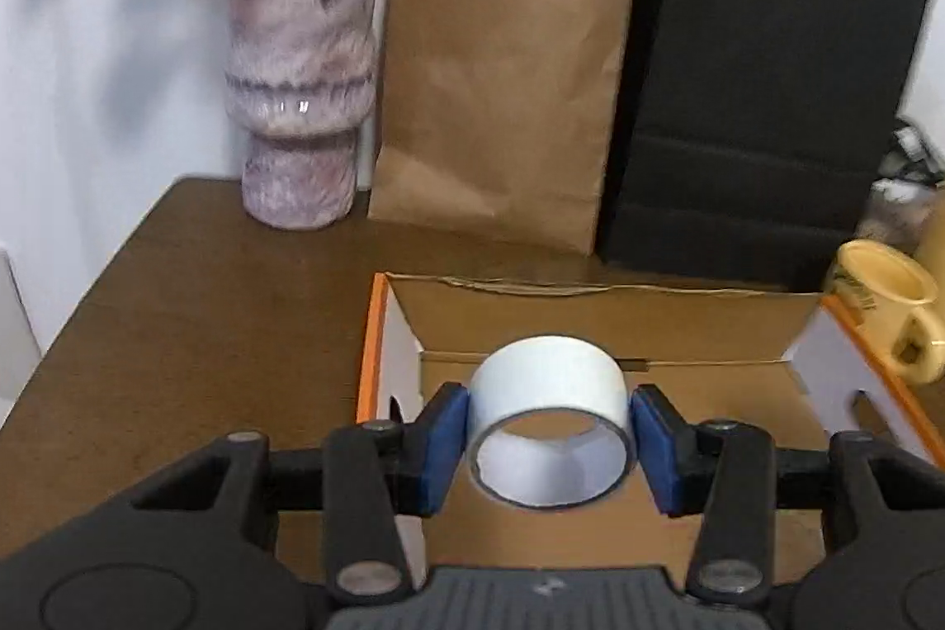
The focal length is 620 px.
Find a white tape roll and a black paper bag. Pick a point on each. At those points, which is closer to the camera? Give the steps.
White tape roll: pixel (548, 382), depth ~ 13.9 cm
Black paper bag: pixel (763, 110), depth ~ 49.6 cm
Compare the depths: 13.9 < 49.6
Closer to the camera: white tape roll
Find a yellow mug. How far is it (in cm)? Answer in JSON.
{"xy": [886, 300], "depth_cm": 45.6}
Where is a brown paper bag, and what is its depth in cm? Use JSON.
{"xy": [490, 85], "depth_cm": 51.2}
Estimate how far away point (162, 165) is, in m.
0.579
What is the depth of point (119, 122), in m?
0.547
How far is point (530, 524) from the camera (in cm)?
31.9
